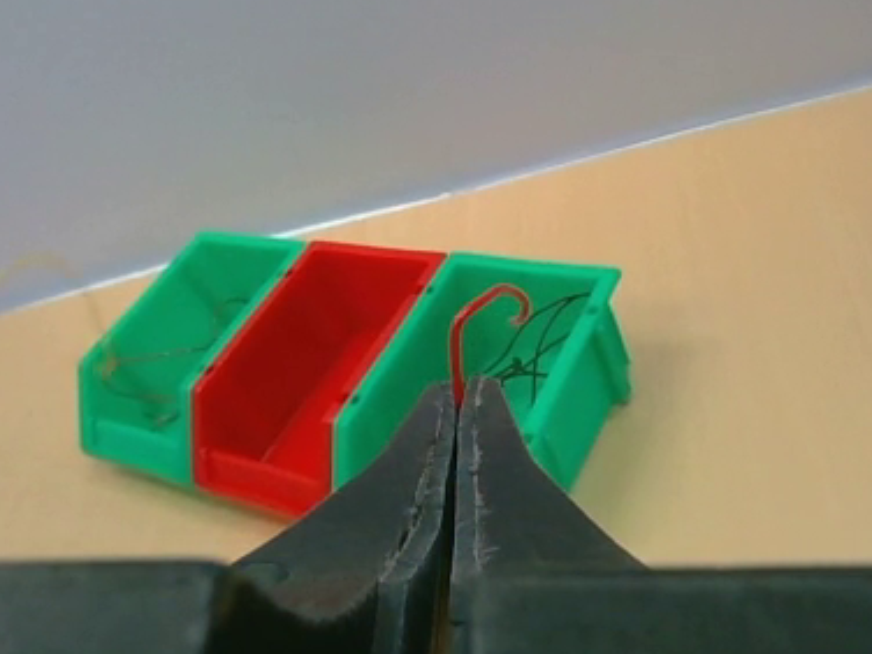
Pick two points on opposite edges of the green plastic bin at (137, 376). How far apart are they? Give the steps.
Real size ~ 17.9 cm
Opposite edges: (117, 461), (225, 235)
Size in the image = sqrt((225 - 117)**2 + (461 - 235)**2) = 250 px
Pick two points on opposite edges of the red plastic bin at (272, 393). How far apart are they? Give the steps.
Real size ~ 17.9 cm
Opposite edges: (233, 497), (357, 247)
Size in the image = sqrt((357 - 233)**2 + (497 - 247)**2) = 279 px
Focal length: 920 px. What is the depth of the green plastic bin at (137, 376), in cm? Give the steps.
Distance = focal length * real size / size in the image = 920 * 17.9 / 250 = 65.9 cm
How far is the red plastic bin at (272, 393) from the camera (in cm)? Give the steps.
Distance = focal length * real size / size in the image = 920 * 17.9 / 279 = 59.0 cm
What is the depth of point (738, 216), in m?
0.638
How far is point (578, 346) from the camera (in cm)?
48.3
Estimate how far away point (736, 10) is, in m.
0.667
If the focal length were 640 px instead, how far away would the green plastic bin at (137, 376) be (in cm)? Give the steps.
Distance = focal length * real size / size in the image = 640 * 17.9 / 250 = 45.8 cm
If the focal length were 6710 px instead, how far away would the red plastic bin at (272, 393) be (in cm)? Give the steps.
Distance = focal length * real size / size in the image = 6710 * 17.9 / 279 = 430.5 cm
